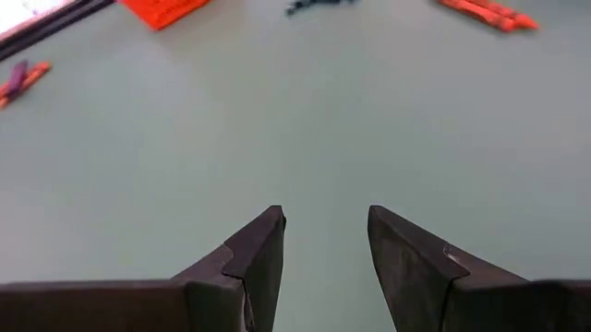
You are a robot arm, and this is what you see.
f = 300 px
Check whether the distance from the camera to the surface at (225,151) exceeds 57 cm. nope
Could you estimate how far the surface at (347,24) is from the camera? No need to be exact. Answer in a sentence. I'd say 30 cm.
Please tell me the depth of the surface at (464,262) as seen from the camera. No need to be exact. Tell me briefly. Roughly 6 cm.
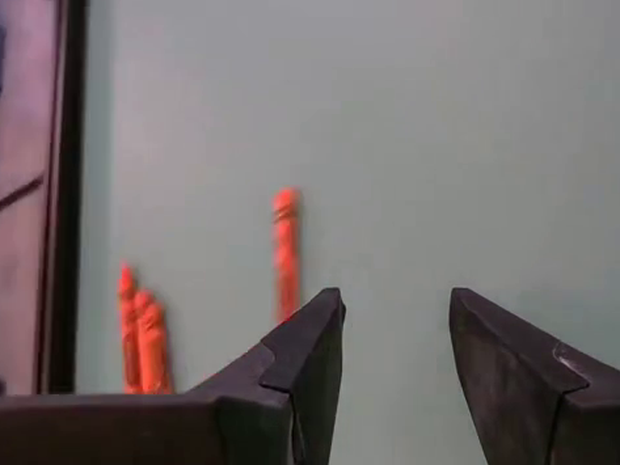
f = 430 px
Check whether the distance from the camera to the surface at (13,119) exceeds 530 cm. nope
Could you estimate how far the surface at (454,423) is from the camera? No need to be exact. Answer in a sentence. I'd say 13 cm.
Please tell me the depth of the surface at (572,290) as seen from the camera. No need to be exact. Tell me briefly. Roughly 12 cm.
